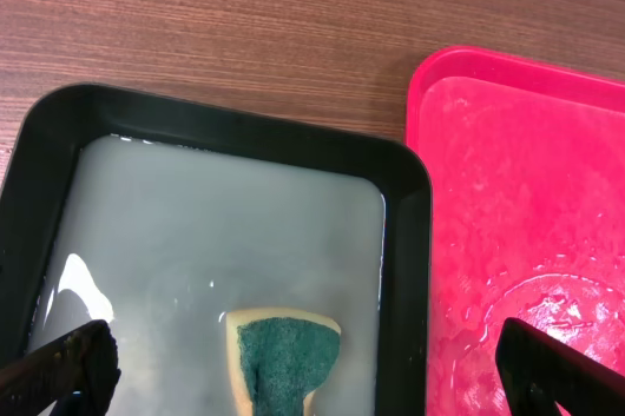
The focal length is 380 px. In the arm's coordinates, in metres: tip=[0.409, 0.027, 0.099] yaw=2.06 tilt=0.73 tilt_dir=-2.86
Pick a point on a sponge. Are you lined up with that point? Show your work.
Sponge: pixel (307, 352)
Where the gripper would land if lowered vertically: (273, 324)
Offset right in the picture: about 0.016 m
Offset up in the picture: about -0.013 m
Picture right, in the arm's axes = (cos(yaw), sin(yaw)) = (cos(2.06), sin(2.06)) = (-0.470, 0.883)
Picture up, in the arm's axes = (-sin(yaw), cos(yaw)) = (-0.883, -0.470)
Move = offset right * picture right + offset up * picture up = 0.016 * (-0.470, 0.883) + (-0.013) * (-0.883, -0.470) = (0.004, 0.020) m
Goal = tip + move = (0.409, 0.027) + (0.004, 0.020) = (0.413, 0.047) m
Distance to move = sqrt(0.004^2 + 0.020^2) = 0.02040 m
Lined up (within 0.02 m)? 0.02040 >= 0.02, so no
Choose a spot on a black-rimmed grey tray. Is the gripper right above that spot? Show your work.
Black-rimmed grey tray: pixel (408, 263)
Where the gripper would land if lowered vertically: (273, 324)
Offset right in the picture: about 0.069 m
Offset up in the picture: about 0.029 m
Picture right, in the arm's axes = (cos(yaw), sin(yaw)) = (cos(2.06), sin(2.06)) = (-0.470, 0.883)
Picture up, in the arm's axes = (-sin(yaw), cos(yaw)) = (-0.883, -0.470)
Move = offset right * picture right + offset up * picture up = 0.069 * (-0.470, 0.883) + 0.029 * (-0.883, -0.470) = (-0.058, 0.047) m
Goal = tip + move = (0.409, 0.027) + (-0.058, 0.047) = (0.351, 0.074) m
Distance to move = sqrt((-0.058)^2 + 0.047^2) = 0.075 m
Lined up (within 0.02 m)? 0.075 >= 0.02, so no
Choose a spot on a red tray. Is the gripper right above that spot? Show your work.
Red tray: pixel (553, 193)
Where the gripper would land if lowered vertically: (273, 324)
Offset right in the picture: about 0.186 m
Offset up in the picture: about 0.080 m
Picture right, in the arm's axes = (cos(yaw), sin(yaw)) = (cos(2.06), sin(2.06)) = (-0.470, 0.883)
Picture up, in the arm's axes = (-sin(yaw), cos(yaw)) = (-0.883, -0.470)
Move = offset right * picture right + offset up * picture up = 0.186 * (-0.470, 0.883) + 0.080 * (-0.883, -0.470) = (-0.158, 0.127) m
Goal = tip + move = (0.409, 0.027) + (-0.158, 0.127) = (0.251, 0.154) m
Distance to move = sqrt((-0.158)^2 + 0.127^2) = 0.203 m
Lined up (within 0.02 m)? 0.203 >= 0.02, so no
